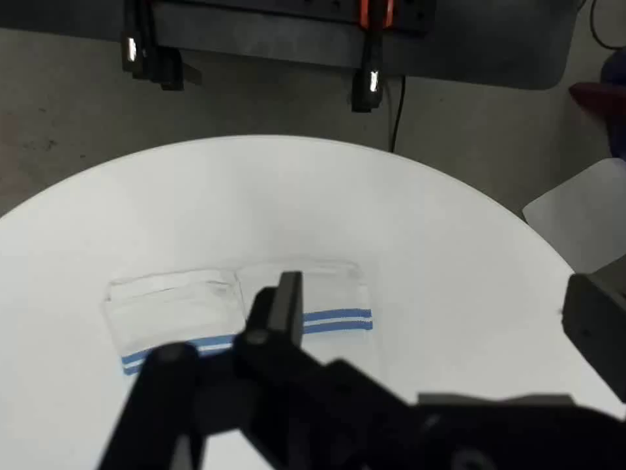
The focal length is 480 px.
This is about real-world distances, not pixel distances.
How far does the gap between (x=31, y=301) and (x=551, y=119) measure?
1.17m

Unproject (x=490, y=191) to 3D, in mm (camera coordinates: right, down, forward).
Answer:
(460, -113, 1217)

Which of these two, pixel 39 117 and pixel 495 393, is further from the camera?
pixel 39 117

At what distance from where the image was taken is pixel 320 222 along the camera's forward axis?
0.49 metres

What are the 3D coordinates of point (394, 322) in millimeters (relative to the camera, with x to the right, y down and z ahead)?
(90, 97, 524)

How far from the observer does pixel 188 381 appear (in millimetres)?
101

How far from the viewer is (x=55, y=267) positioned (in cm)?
50.1

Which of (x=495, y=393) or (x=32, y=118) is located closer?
(x=495, y=393)

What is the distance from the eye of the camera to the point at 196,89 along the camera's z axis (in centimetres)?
114.2

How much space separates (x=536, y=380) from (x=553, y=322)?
74 mm

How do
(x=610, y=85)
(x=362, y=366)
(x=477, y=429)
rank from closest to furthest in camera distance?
(x=477, y=429)
(x=362, y=366)
(x=610, y=85)

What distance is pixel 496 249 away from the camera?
50.1 centimetres

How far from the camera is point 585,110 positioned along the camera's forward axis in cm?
117.0

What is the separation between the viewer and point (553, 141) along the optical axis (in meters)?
1.19

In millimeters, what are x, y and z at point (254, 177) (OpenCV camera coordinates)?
(-58, -57, 481)

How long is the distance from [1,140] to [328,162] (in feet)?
3.36

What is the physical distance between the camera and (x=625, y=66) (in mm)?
1061

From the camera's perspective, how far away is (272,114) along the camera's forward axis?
116.3cm

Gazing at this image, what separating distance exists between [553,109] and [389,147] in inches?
16.68

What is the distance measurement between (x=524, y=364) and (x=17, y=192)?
3.885ft

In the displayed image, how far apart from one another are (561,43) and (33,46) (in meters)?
1.09

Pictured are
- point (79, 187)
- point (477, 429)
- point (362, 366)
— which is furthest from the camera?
point (362, 366)
